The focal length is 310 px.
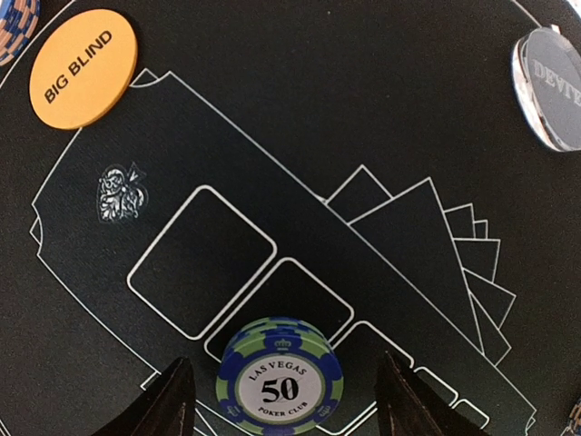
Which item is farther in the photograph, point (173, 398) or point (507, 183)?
point (507, 183)

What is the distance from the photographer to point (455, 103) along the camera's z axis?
3.97 inches

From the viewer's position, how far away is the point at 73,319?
9.8cm

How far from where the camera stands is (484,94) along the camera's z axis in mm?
101

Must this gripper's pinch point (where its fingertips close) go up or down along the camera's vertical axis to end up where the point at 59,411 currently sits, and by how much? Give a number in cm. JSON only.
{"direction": "down", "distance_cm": 4.0}

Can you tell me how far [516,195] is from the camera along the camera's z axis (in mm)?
104

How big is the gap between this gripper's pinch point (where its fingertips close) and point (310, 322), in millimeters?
20

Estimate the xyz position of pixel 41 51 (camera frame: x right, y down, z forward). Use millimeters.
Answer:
(-98, -67, 88)

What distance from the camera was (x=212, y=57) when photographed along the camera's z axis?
9.6 centimetres

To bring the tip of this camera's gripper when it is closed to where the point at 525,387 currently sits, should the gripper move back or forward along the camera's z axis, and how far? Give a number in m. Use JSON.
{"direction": "forward", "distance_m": 0.018}

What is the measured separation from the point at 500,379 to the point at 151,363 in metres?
0.15

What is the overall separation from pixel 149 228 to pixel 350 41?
95 mm

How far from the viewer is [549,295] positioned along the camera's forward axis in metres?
0.11

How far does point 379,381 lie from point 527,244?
86 mm

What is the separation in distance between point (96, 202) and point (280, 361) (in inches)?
3.19

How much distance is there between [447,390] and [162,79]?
0.17 metres

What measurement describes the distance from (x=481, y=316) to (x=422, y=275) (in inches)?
1.47

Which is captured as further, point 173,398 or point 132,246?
point 132,246

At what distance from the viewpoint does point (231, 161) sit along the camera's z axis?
98 mm

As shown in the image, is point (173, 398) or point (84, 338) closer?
point (173, 398)

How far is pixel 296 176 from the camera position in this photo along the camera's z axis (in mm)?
100

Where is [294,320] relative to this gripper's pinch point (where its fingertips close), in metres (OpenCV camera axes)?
(0.003, -0.017, 0.006)

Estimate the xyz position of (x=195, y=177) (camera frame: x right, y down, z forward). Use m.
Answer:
(-0.028, -0.012, 0.098)

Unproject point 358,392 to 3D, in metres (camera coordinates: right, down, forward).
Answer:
(0.029, 0.068, 0.106)

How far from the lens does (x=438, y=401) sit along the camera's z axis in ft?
0.20
